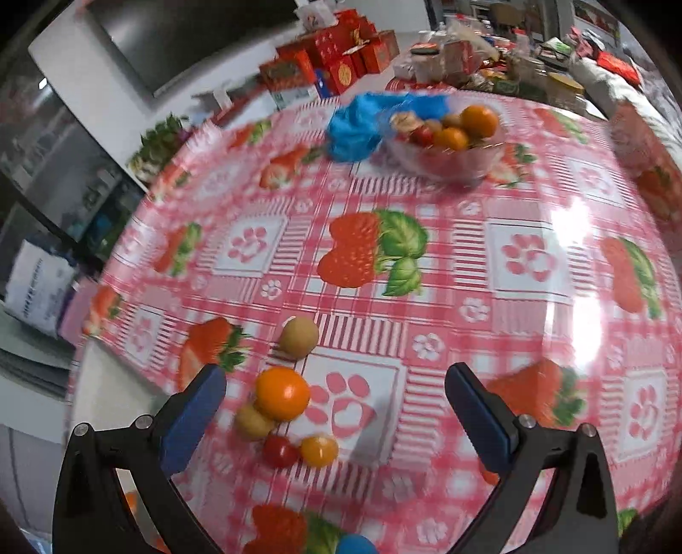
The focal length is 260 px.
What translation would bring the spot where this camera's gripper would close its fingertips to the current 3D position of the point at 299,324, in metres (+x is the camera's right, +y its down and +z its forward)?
(-0.024, -0.014, 0.041)

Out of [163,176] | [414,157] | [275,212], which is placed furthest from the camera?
[163,176]

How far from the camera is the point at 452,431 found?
5.14 inches

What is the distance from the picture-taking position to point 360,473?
0.442 feet

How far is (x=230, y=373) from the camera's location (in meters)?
0.194

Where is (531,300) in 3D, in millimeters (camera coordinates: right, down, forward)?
(140, 6, 147)

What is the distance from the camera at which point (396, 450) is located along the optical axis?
136 mm

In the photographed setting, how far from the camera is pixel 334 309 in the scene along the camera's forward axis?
0.193m

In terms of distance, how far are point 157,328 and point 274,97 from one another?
2037 millimetres

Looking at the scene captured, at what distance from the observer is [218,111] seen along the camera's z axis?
141.2cm

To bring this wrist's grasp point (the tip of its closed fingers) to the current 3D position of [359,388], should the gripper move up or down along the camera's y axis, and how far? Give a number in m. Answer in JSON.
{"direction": "down", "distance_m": 0.026}

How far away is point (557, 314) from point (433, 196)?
0.478 feet

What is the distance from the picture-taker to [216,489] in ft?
0.491

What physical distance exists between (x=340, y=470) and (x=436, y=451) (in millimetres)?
61

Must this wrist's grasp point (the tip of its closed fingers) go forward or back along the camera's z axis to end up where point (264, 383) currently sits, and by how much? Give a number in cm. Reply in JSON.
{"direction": "forward", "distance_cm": 2.1}

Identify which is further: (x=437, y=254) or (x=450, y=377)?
(x=437, y=254)

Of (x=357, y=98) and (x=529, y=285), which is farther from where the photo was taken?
(x=357, y=98)

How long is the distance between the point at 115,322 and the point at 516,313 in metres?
0.467

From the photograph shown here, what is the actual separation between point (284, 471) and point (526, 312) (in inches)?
7.84

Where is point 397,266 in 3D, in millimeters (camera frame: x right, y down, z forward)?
(47, -18, 193)

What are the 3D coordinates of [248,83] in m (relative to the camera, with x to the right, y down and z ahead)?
(-0.632, -1.530, 1.404)

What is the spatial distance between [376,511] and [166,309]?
0.284 meters

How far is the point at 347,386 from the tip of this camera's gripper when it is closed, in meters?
0.044

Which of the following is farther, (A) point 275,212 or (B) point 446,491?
(A) point 275,212

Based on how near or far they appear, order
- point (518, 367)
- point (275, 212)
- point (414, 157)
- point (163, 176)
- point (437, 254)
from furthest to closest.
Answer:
point (163, 176) > point (275, 212) > point (414, 157) > point (437, 254) > point (518, 367)

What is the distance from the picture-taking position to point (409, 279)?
0.606ft

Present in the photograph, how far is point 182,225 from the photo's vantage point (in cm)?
32.3
